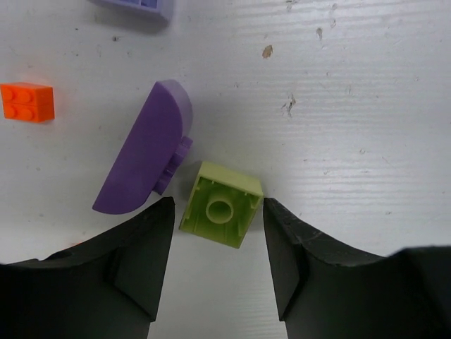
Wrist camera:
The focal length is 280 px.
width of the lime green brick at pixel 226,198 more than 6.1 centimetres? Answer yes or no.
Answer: No.
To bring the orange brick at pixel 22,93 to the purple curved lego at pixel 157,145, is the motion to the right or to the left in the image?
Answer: Right.
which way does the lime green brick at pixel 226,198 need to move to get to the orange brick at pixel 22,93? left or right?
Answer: Left.
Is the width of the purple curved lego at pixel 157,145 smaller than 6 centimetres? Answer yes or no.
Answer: Yes.
